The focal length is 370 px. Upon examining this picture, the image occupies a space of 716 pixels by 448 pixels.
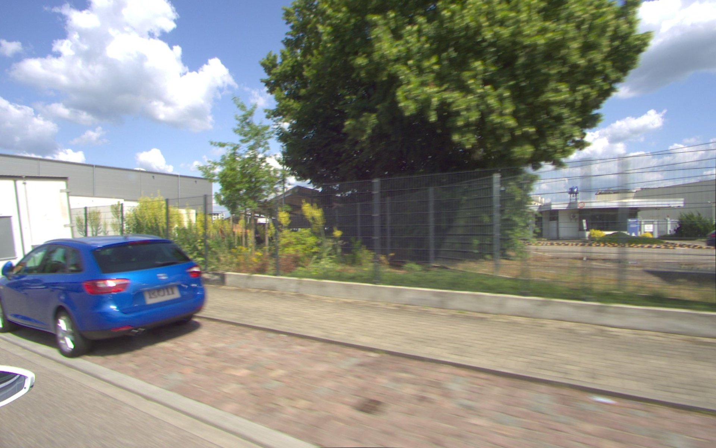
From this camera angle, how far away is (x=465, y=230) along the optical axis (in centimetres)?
1099

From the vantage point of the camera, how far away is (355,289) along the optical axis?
22.5 feet

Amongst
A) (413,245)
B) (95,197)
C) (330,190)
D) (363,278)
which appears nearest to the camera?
(363,278)

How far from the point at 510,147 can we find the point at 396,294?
5.09 meters

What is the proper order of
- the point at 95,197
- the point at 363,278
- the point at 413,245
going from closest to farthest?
the point at 363,278
the point at 413,245
the point at 95,197

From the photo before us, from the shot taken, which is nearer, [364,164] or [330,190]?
[364,164]

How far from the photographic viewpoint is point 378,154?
48.2ft

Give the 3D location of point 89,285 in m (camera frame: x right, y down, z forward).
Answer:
(-3.28, 0.64, 4.46)

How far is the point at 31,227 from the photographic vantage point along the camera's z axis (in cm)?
816

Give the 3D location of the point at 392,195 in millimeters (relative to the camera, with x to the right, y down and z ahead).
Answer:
(1391, -1377, 15015)

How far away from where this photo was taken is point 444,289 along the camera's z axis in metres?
6.04

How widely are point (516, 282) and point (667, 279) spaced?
3.63 meters

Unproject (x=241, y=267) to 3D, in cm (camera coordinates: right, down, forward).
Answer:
(-327, 99, 1027)

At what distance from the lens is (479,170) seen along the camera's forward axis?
11.3 m

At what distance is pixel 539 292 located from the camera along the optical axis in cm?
562

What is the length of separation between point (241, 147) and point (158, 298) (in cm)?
944

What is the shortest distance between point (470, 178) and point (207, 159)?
29.3 feet

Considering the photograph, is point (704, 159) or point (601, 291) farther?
point (601, 291)

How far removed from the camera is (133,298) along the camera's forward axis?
4536mm

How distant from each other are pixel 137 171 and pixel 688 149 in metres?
64.4

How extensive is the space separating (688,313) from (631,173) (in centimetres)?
209

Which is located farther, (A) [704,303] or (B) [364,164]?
(B) [364,164]

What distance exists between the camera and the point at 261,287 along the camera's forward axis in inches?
323
